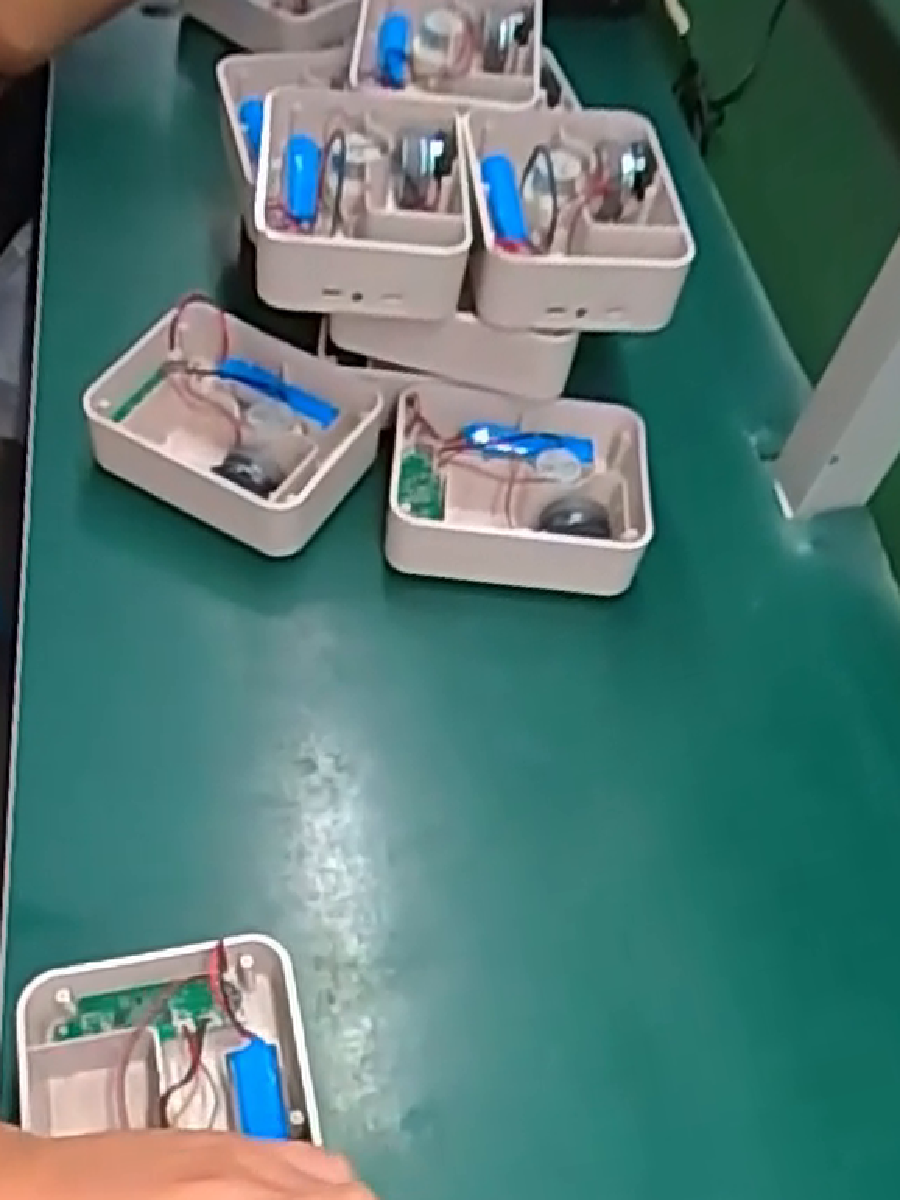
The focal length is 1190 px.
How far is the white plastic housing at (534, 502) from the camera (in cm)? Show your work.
Edges: (387, 492), (651, 492)
True size ≈ 13.6 cm
Size in pixels = 651 - 387 = 264 px
Distance = focal length · true size / size in pixels = 1190 · 13.6 / 264 = 61.3 cm
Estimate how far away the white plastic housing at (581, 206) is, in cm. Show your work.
Edges: (473, 250), (696, 250)
True size ≈ 11.2 cm
Size in pixels = 696 - 473 = 223 px
Distance = focal length · true size / size in pixels = 1190 · 11.2 / 223 = 59.8 cm
